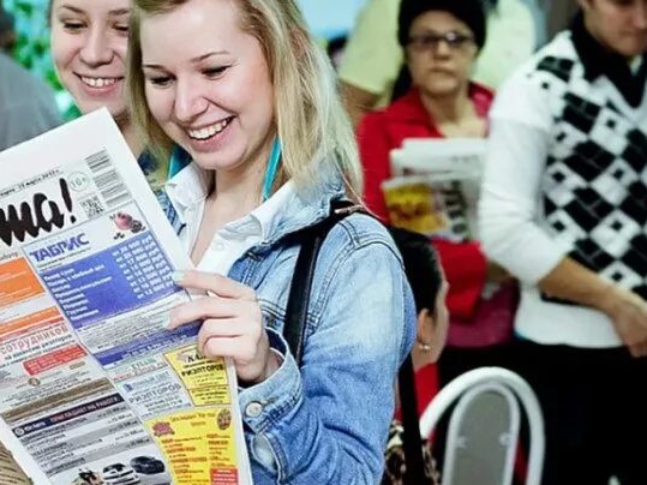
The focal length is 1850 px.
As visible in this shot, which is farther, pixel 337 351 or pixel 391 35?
pixel 391 35

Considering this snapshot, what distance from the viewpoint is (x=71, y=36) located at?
90.9 inches

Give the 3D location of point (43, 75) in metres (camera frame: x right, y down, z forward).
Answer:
(-1.45, -0.87, 9.52)

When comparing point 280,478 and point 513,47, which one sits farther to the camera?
point 513,47

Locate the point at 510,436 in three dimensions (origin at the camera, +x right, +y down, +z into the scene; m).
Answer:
(0.37, 0.38, 3.67)

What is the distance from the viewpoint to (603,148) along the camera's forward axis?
4.10 metres

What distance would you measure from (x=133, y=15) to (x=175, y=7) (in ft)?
0.25

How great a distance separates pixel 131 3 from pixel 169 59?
0.13m

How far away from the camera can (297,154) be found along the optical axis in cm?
182

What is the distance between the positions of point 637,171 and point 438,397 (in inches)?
38.7

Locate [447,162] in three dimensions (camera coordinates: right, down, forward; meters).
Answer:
(0.30, -0.19, 4.47)

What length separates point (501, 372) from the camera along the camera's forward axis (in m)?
3.53

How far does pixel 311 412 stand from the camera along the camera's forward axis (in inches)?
67.7

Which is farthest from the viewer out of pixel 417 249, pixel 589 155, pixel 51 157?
pixel 589 155

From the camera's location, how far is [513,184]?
13.5ft

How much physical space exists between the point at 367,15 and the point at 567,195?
1207 mm

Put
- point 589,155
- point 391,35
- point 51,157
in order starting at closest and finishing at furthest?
point 51,157 < point 589,155 < point 391,35

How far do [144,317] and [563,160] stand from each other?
100.0 inches

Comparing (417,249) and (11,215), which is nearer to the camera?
(11,215)

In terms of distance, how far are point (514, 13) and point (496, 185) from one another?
57.9 inches

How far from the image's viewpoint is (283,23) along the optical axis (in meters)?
1.86

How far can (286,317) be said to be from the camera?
1781 millimetres

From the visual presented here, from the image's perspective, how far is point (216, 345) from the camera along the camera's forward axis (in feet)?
5.39
